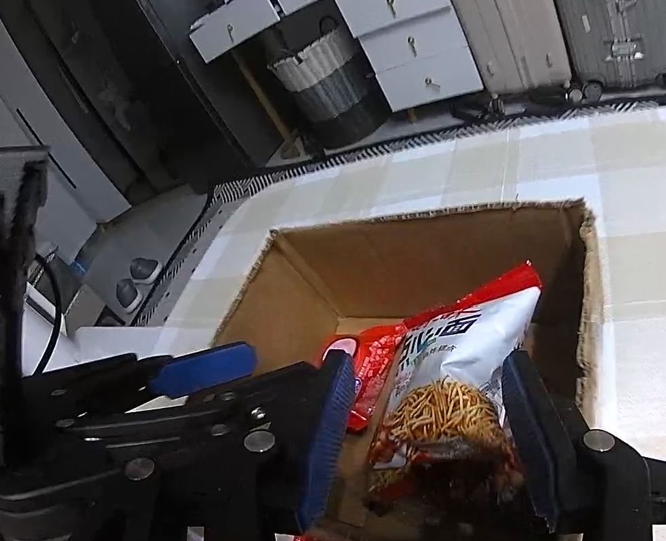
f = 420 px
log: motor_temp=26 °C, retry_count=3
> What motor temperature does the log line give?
The log line gives a motor temperature of 26 °C.
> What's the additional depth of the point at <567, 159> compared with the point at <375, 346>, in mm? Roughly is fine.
59 mm.
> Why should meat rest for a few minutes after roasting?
Resting lets the juices settle back into the meat, so less runs out when it is cut.
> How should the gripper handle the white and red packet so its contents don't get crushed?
Grip it gently, without squeezing hard.
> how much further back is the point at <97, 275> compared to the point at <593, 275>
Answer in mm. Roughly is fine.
2322 mm.
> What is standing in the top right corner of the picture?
A grey suitcase
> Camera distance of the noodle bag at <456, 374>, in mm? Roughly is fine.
148 mm.
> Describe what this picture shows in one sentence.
Black gripper jaws with blue pads reach into an open cardboard box holding snack packets, on a checked cloth in a room with drawers and suitcases behind.
